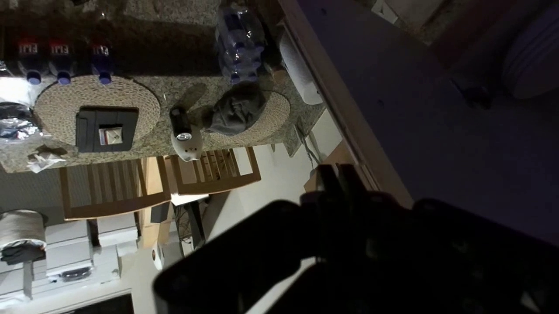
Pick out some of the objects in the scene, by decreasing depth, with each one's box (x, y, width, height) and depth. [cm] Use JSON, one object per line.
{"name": "white storage box", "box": [97, 213, 41, 34], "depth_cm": 333.9}
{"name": "white storage box", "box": [45, 220, 48, 57], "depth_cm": 316.3}
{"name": "white storage box", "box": [0, 263, 32, 45], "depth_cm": 297.3}
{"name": "wooden chair", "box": [169, 147, 92, 48], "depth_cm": 174.4}
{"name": "wooden chair", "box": [59, 157, 111, 64], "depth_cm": 154.9}
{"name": "round woven placemat", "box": [210, 92, 80, 55], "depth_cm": 141.1}
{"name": "white piggy bank", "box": [171, 125, 32, 37], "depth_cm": 121.5}
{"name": "dark gray cap", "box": [203, 83, 63, 53], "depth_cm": 120.7}
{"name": "crumpled white tissue", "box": [27, 152, 39, 22], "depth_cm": 112.3}
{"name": "white paper towel roll", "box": [279, 32, 44, 73], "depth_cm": 112.1}
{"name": "black tablet case", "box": [76, 107, 62, 46], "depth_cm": 105.6}
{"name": "round woven placemat", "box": [34, 75, 126, 70], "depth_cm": 97.8}
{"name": "plastic water bottle pack", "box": [215, 7, 51, 78], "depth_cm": 96.9}

